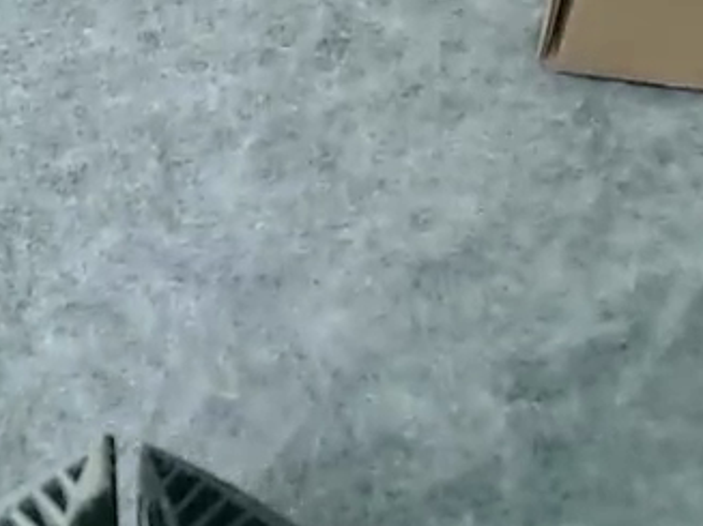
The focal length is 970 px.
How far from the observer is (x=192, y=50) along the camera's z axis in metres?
0.227

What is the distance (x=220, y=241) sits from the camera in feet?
0.671

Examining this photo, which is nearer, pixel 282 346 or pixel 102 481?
pixel 102 481

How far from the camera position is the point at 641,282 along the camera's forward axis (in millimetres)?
206

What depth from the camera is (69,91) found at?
221 millimetres

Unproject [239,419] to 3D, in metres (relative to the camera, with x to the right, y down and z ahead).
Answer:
(-0.022, 0.031, 0.190)

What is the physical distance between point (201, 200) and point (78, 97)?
0.135 feet

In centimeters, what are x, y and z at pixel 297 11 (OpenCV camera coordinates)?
(-1.3, -6.0, 23.6)

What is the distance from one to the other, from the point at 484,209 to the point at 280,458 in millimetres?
70

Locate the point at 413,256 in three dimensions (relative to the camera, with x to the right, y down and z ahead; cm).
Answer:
(1.3, -0.1, 20.8)

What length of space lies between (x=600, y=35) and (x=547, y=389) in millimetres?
83

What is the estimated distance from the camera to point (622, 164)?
220 mm

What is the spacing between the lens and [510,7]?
0.241 metres

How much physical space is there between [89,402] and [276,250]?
5.1 centimetres

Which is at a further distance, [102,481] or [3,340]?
[3,340]

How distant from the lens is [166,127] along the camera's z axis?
0.217 metres

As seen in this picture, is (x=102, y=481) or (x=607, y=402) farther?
(x=607, y=402)

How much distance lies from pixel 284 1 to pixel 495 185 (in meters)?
0.069

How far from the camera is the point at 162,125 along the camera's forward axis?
21.7 centimetres

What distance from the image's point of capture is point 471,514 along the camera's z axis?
183mm

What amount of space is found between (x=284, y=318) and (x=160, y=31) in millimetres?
80
